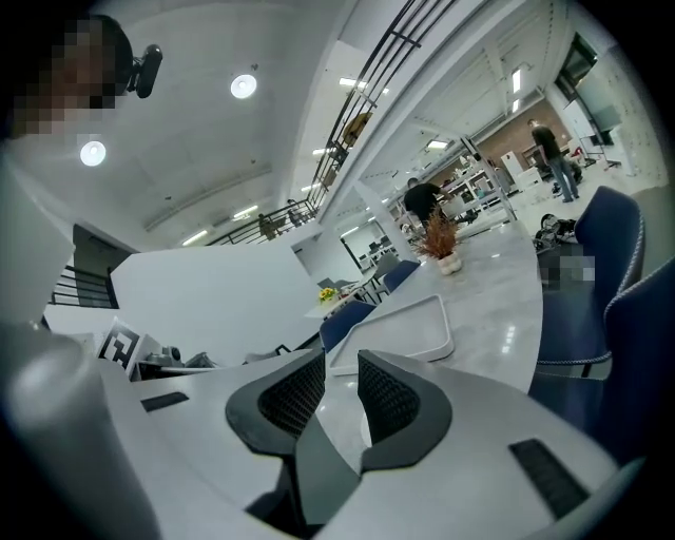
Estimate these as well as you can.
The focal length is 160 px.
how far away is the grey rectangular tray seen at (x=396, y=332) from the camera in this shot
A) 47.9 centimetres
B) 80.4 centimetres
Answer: A
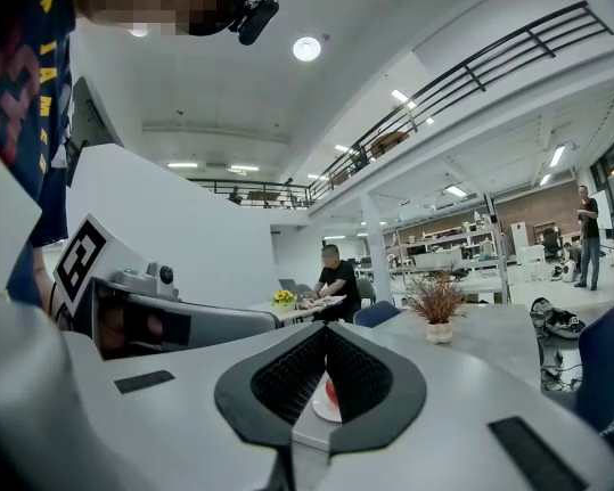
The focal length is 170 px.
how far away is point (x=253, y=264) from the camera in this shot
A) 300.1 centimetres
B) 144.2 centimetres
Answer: A
